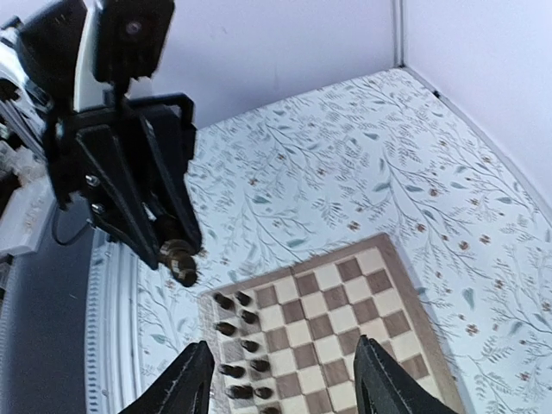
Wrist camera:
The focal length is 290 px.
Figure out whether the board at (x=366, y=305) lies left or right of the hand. Right, as far as I can tell.
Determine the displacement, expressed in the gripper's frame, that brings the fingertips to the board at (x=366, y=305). Go 111 millimetres to the right, 172 millimetres down and 193 millimetres forward.
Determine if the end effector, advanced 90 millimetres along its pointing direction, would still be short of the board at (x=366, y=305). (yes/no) Yes
